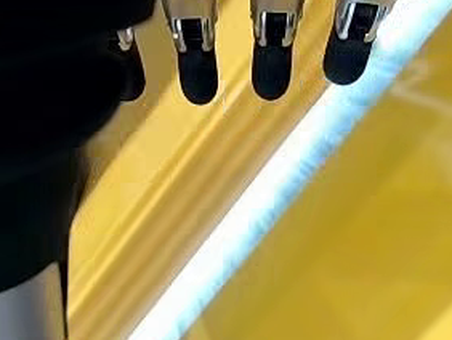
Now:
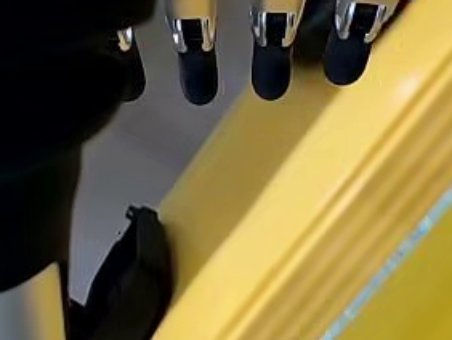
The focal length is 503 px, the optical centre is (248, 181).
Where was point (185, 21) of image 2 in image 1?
on the gripper
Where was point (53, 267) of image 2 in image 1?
on the gripper
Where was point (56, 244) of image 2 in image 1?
on the gripper
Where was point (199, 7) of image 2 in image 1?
on the gripper
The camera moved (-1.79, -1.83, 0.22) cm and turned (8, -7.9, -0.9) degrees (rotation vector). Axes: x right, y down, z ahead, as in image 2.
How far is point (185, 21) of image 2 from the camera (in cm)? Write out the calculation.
In image 1: it moves with the camera, so can't triangulate
Estimated depth: about 15.5 cm
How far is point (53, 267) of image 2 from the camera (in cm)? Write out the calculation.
In image 1: it moves with the camera, so can't triangulate
Estimated depth: about 6.5 cm
